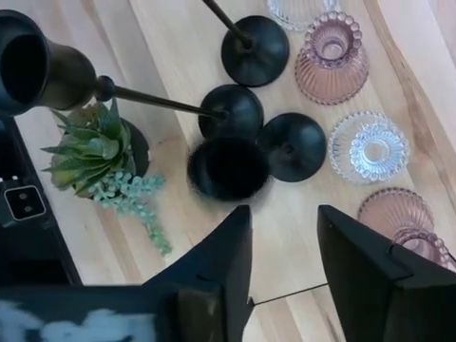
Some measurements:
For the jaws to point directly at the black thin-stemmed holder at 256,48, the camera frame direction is up.
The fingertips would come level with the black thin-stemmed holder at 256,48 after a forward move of 22.2 centimetres.
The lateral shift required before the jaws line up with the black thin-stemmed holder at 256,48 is 1.5 centimetres left.
